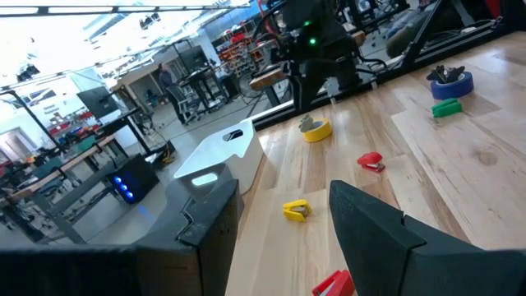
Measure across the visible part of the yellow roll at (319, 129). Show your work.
True size ~ 6.1 cm
Endpoints: (304, 137), (329, 125)
Size in pixels = sqrt((329 - 304)**2 + (137 - 125)**2) = 28 px
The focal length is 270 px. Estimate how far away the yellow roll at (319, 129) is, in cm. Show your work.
Distance from the camera = focal length * true size / size in pixels = 270 * 6.1 / 28 = 58.8 cm
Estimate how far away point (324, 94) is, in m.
0.76
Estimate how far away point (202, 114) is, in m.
5.30
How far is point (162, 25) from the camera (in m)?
4.85
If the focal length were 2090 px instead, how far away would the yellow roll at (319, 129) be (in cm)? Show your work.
Distance from the camera = focal length * true size / size in pixels = 2090 * 6.1 / 28 = 455.3 cm
